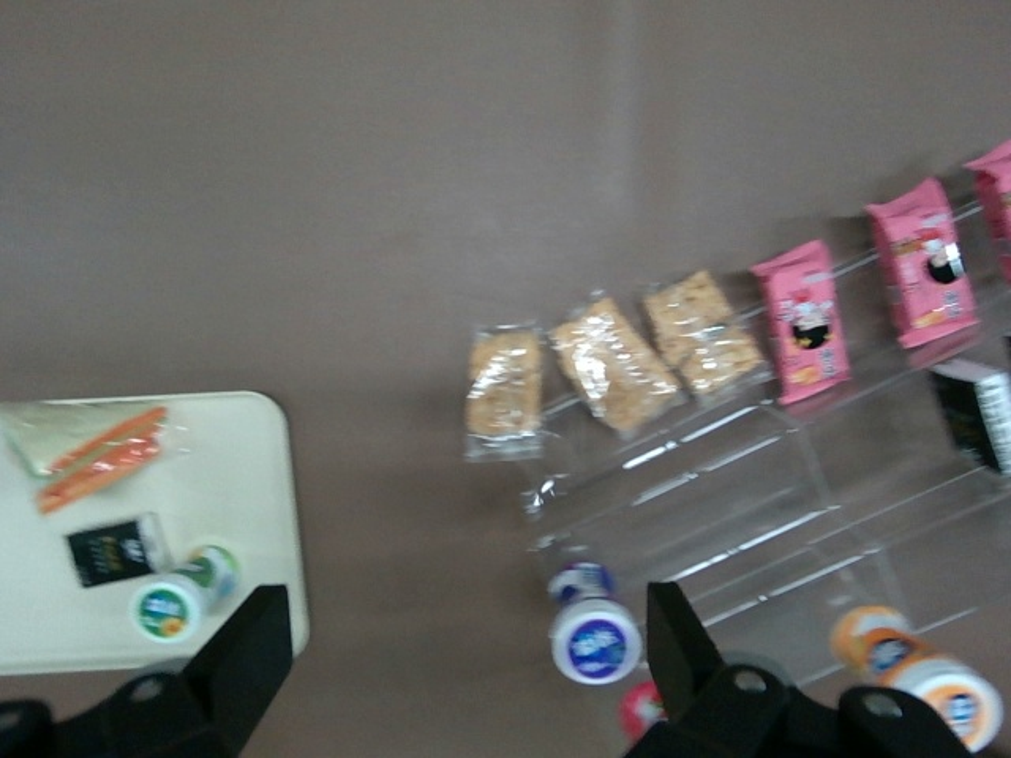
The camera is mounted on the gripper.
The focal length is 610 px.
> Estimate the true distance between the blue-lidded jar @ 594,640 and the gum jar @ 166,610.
~35.5cm
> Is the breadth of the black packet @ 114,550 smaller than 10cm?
yep
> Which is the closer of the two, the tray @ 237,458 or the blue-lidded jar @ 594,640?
the blue-lidded jar
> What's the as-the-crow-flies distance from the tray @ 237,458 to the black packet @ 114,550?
~13.5cm
